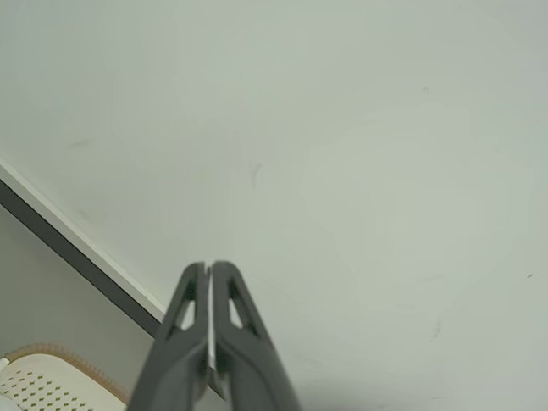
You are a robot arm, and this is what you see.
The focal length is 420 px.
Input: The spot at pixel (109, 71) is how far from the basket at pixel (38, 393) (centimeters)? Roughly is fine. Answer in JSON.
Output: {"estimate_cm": 44}
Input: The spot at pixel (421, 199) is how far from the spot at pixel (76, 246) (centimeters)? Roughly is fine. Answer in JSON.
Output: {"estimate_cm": 56}
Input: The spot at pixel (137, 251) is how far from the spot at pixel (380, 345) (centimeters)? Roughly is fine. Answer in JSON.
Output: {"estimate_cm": 48}
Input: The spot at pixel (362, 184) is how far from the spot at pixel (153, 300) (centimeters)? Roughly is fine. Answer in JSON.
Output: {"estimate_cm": 41}
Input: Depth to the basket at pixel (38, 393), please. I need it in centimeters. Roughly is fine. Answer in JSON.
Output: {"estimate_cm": 44}
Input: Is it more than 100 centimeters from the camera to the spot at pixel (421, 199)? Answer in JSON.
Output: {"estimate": false}
